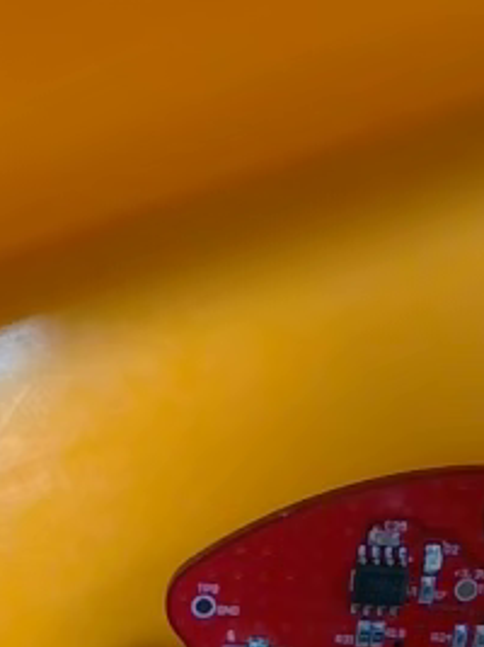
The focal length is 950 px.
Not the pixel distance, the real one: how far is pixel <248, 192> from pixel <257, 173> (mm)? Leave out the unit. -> 2
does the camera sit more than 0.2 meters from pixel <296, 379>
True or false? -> false
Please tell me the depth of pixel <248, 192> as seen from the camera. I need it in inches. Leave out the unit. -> 4.0
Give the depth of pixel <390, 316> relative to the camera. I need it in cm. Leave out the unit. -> 10.6
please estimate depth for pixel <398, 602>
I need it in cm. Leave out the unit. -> 9.2
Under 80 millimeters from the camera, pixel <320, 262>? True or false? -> false
